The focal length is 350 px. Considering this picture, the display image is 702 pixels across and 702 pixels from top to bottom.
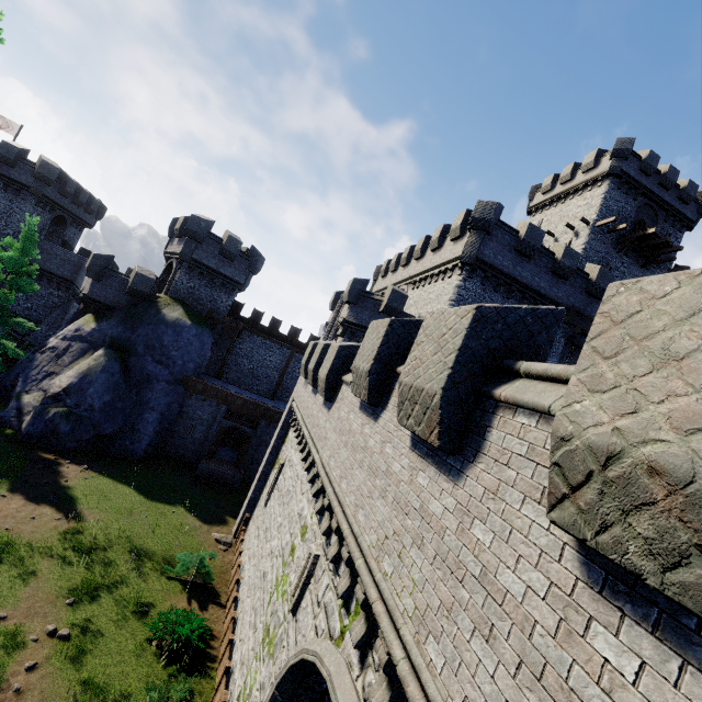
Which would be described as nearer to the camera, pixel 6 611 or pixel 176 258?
pixel 6 611

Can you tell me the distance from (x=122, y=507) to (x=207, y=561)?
19.3 feet

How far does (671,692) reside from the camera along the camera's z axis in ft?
5.99

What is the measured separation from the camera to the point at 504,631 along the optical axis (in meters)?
2.79

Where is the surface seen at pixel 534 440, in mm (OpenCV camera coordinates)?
(1715, 835, 3277)

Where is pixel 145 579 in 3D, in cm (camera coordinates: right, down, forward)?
(-823, 915, 1404)

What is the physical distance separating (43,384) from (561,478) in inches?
1114

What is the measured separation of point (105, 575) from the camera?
13477mm

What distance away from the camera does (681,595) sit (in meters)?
1.72

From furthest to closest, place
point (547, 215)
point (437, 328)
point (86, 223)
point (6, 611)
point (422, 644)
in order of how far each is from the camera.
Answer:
point (86, 223), point (547, 215), point (6, 611), point (437, 328), point (422, 644)

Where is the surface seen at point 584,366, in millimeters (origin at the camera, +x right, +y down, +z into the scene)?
(1654, 113, 2490)

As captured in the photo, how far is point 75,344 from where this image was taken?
23266 mm

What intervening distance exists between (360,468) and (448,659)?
3.67 meters

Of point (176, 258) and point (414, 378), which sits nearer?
point (414, 378)

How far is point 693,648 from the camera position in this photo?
1.82 metres

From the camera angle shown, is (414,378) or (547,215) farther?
(547,215)

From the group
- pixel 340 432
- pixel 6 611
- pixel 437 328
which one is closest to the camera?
pixel 437 328

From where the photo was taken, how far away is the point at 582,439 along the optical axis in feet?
7.50

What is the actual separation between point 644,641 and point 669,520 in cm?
83

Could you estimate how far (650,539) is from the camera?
1.87m

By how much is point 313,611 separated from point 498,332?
6.83 meters

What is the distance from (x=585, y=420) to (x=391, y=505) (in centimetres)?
350

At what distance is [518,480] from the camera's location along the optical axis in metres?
3.26
